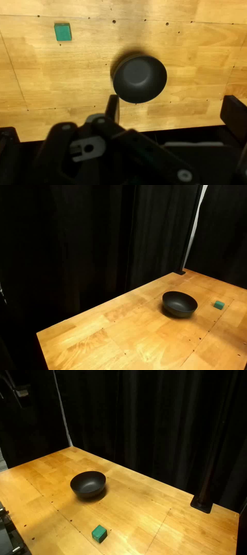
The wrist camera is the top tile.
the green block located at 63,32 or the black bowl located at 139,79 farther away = the black bowl
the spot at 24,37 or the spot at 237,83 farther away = the spot at 237,83
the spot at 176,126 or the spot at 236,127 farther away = the spot at 176,126
